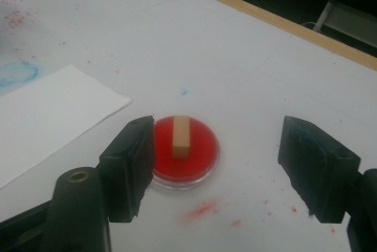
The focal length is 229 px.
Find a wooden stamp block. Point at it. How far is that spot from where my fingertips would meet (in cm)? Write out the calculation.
Where the fingertips would meet: pixel (217, 139), depth ~ 11.2 cm
Wooden stamp block: pixel (181, 136), depth ~ 20.1 cm
Ahead = object depth - fingertip depth = 20.1 - 11.2 = 8.9 cm
Right of the fingertips ~ -2.5 cm
Down from the fingertips ~ 0.3 cm
Straight-line distance = sqrt(ahead**2 + right**2 + down**2) = sqrt(8.9**2 + (-2.5)**2 + 0.3**2) = 9.2 cm
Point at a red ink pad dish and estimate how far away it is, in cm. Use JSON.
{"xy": [204, 152], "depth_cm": 22.2}
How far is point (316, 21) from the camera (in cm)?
153.6
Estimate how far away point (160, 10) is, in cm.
42.5
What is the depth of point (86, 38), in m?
0.34
